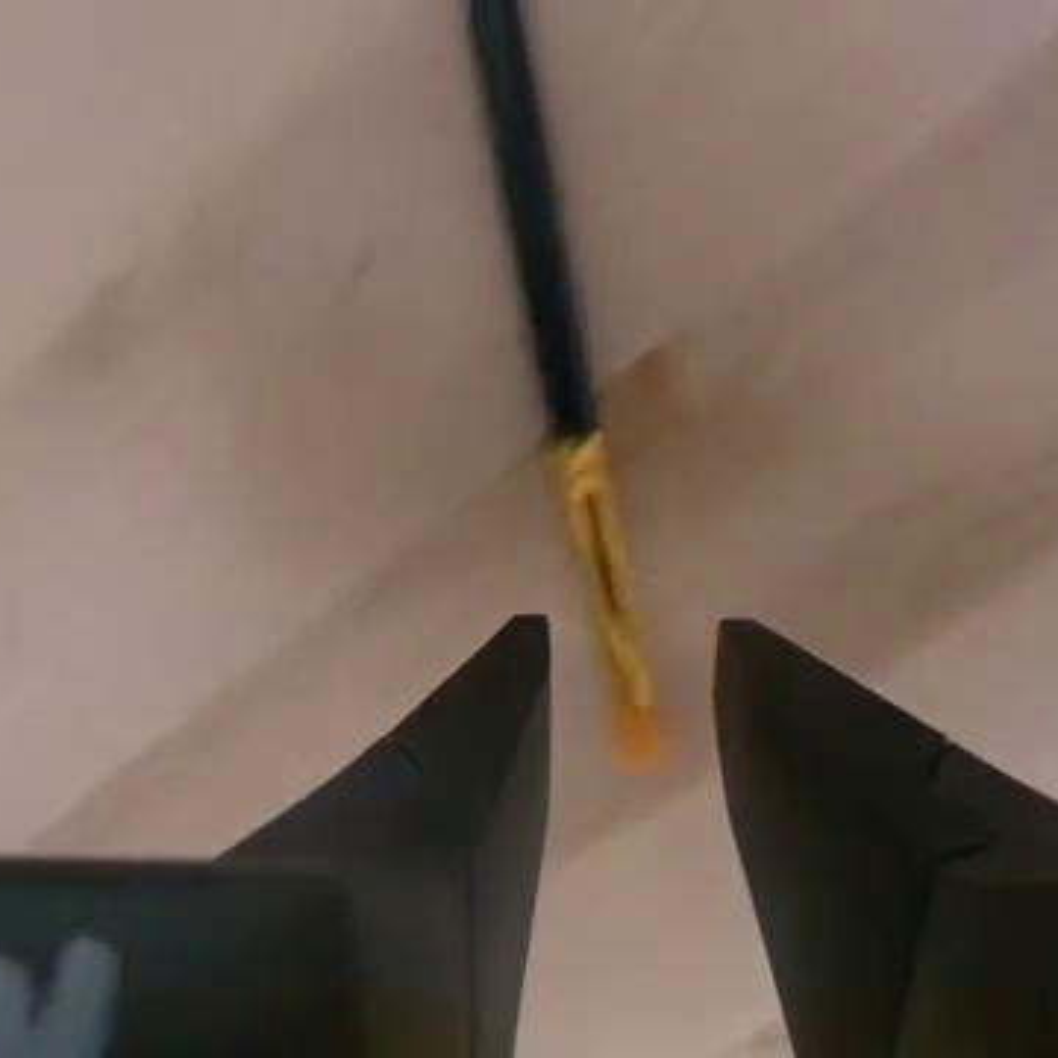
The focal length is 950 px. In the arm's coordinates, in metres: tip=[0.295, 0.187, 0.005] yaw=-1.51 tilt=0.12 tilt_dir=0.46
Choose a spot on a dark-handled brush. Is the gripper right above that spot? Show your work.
Dark-handled brush: at (542, 265)
Going straight down, the gripper lands at: (644, 651)
Error right in the image ≈ -0.013 m
Error up in the image ≈ 0.048 m
Image right, in the arm's axes = (cos(yaw), sin(yaw)) = (cos(-1.51), sin(-1.51)) = (0.061, -0.998)
Image up, in the arm's axes = (-sin(yaw), cos(yaw)) = (0.998, 0.061)
Move = error right × image right + error up × image up = -0.013 × (0.061, -0.998) + 0.048 × (0.998, 0.061) = (0.047, 0.016) m
Goal = tip + move = (0.295, 0.187) + (0.047, 0.016) = (0.342, 0.203) m
Length of the move = √(0.047² + 0.016²) = 0.050 m
Lined up (within 0.02 m)? 0.050 ≥ 0.02, so no
